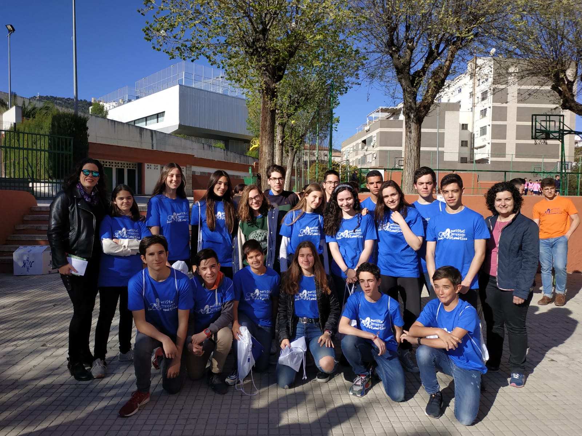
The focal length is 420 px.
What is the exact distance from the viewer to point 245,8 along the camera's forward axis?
989cm

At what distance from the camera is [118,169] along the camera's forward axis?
24.5 metres

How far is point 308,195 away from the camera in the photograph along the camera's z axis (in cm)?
414

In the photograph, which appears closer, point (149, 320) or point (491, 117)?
point (149, 320)

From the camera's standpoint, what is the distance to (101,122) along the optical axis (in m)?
26.5

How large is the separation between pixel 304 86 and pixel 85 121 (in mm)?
10090

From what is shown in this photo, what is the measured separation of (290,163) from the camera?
25.9m

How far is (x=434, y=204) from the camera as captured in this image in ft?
13.6

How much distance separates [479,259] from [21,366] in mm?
4188

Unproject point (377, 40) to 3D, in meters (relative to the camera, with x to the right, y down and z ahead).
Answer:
(2.37, -4.86, 11.41)

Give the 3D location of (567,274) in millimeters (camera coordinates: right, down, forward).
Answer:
(5723, 1169, 8633)

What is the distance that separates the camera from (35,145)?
36.4ft

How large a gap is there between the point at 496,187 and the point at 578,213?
22.9 ft

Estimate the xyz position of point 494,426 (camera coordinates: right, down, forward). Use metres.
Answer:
(1.41, 1.44, 2.89)

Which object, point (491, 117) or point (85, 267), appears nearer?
point (85, 267)

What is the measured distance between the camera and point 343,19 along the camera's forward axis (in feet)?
35.0

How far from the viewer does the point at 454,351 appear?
3133 mm

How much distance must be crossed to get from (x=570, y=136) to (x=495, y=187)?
5141 centimetres

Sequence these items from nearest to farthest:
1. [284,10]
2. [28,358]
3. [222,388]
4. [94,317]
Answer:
[222,388] < [28,358] < [94,317] < [284,10]

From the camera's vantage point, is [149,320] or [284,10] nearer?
[149,320]

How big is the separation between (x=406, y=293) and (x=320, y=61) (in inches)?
403

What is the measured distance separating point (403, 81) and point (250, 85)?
416 centimetres

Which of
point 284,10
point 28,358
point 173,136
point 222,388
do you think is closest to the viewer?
point 222,388
